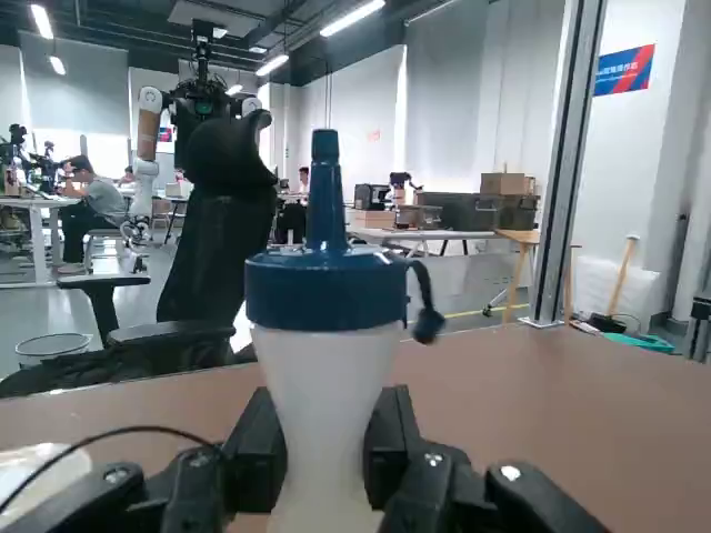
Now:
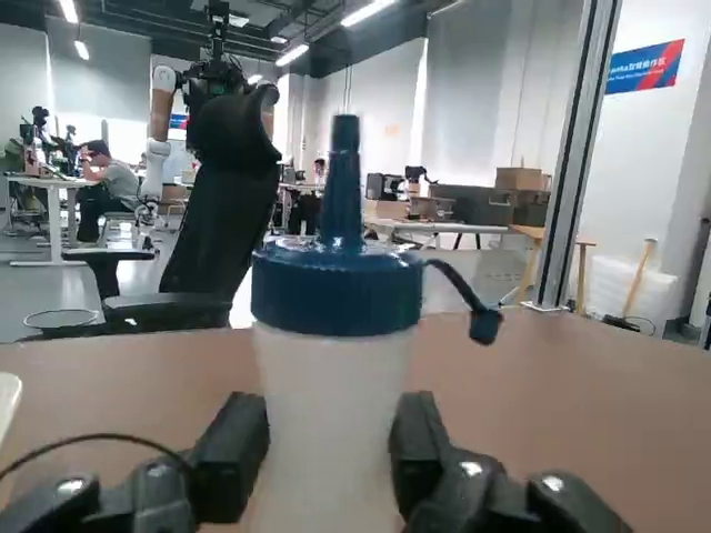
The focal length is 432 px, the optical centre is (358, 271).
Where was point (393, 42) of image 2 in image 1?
[373, 50]
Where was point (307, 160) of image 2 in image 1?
[290, 168]
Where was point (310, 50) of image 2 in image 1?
[290, 60]
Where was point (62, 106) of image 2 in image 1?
[39, 122]
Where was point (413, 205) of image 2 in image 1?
[401, 214]
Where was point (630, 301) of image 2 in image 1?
[615, 299]
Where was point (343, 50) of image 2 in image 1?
[323, 59]
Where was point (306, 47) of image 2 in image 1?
[285, 57]
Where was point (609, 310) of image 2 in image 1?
[595, 308]
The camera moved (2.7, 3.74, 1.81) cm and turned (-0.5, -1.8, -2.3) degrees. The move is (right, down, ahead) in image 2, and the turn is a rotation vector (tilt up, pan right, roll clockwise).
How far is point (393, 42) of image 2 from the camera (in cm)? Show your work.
In image 1: (373, 50)
Lens distortion: small
With the camera's turn undone = (373, 50) rotated by (0.5, 1.8, 2.3) degrees = (396, 46)
Shift in y = 46 - 42 = 4 px, too small to triangulate
Estimated depth ≈ 596.5 cm
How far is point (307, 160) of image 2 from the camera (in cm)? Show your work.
In image 1: (290, 168)
Lens distortion: small
With the camera's turn undone = (290, 168) rotated by (0.5, 1.8, 2.3) degrees = (308, 162)
Shift in y = 162 - 160 = 2 px, too small to triangulate
Estimated depth ≈ 650.5 cm
